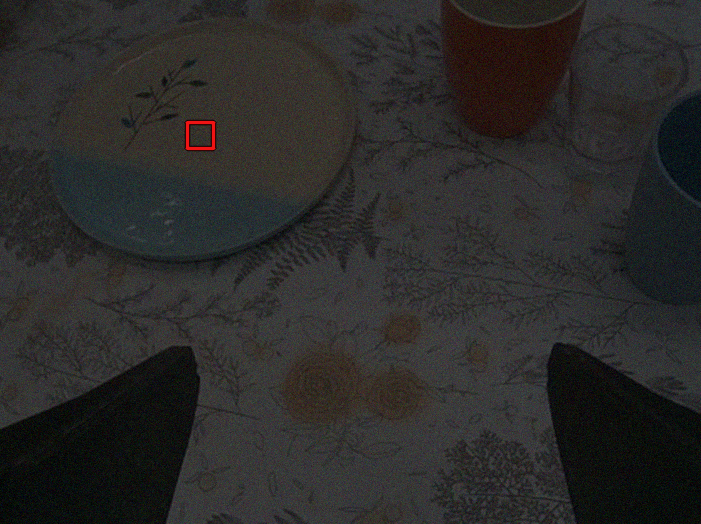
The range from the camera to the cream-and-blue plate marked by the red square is 45.3cm.
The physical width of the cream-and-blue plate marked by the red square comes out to 20.8cm.
